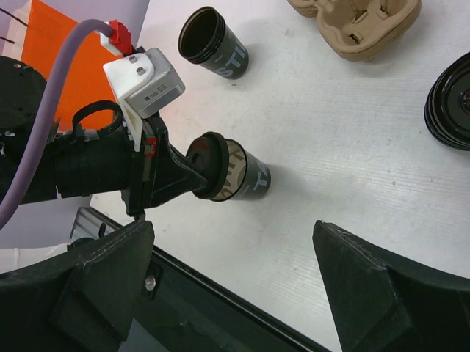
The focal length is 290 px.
- How far in front of the end effector tip, along its axis, is the black lid seen at (x=208, y=152)?
(A) 169mm (B) 258mm
- A
- How far in front of the end effector tip, along its axis, is the brown pulp cup carrier?
(A) 163mm (B) 324mm
- B
- Where is the black lid seen at (x=208, y=152) left-right relative to the gripper fingers, and how far?
(A) 28mm to the right (B) 28mm to the left
- B
- Left/right offset of the brown pulp cup carrier with respect to the end effector?
(A) 173mm to the left (B) 173mm to the right
- B
